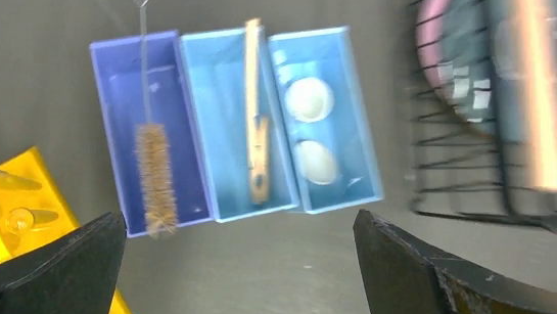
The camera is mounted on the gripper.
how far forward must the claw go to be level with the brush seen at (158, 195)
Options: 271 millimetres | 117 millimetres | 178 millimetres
117 millimetres
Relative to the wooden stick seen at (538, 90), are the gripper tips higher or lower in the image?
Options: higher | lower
lower
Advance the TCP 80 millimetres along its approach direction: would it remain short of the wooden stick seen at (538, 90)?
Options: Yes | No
Yes
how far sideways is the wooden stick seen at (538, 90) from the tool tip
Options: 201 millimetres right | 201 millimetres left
201 millimetres right
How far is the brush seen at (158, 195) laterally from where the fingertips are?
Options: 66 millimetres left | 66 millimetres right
66 millimetres left
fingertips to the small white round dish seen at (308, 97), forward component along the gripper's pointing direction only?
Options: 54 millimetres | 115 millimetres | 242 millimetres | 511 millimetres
242 millimetres
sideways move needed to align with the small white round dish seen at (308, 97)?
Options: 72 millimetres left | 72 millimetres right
72 millimetres right
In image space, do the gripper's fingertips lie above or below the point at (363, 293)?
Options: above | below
above
